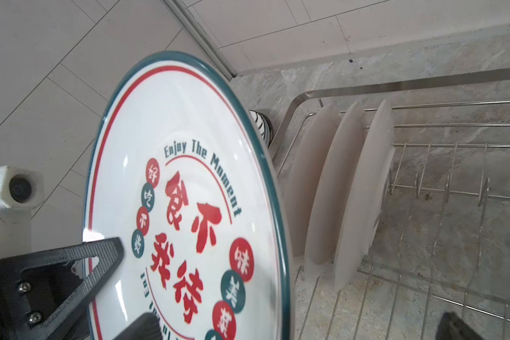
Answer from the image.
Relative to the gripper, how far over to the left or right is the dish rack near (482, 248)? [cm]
Right by 19.7 cm

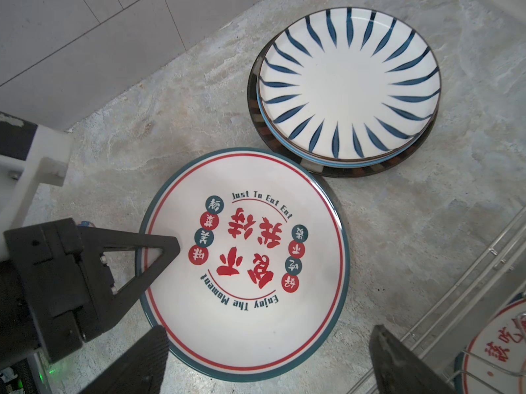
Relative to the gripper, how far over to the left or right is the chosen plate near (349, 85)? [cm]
Right by 10.0 cm

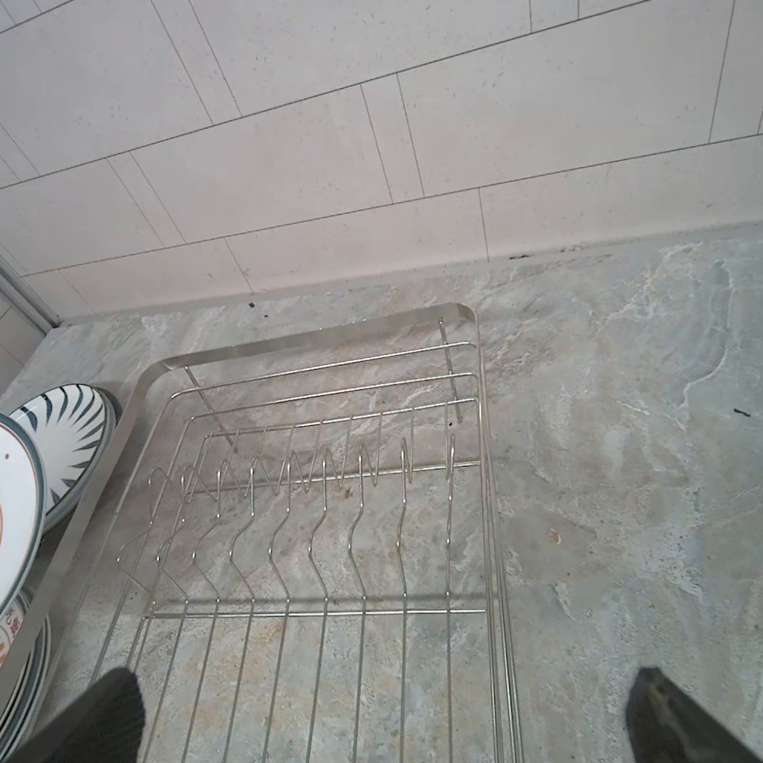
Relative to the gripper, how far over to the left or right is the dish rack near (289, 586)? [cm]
Left by 7.2 cm

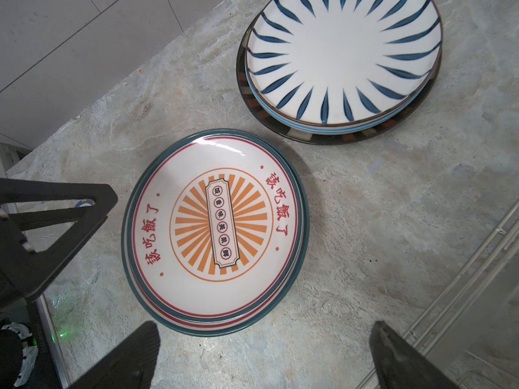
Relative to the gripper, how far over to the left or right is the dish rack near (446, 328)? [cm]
Right by 16.2 cm

